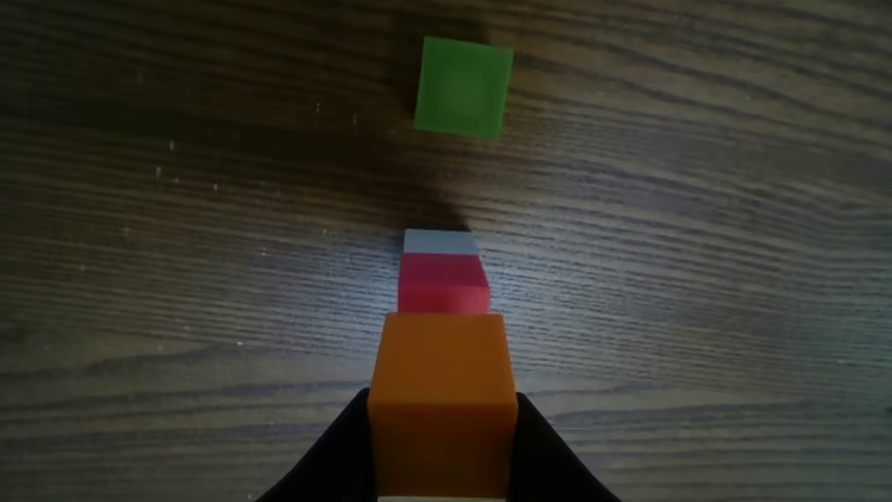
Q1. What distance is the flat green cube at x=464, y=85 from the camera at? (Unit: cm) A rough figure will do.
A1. About 13 centimetres from the camera.

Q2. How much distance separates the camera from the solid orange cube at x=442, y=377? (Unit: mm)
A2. The solid orange cube at x=442, y=377 sits about 85 millimetres away.

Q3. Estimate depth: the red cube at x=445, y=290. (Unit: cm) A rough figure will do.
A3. Roughly 12 centimetres from the viewpoint.

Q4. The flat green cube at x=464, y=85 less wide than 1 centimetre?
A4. no

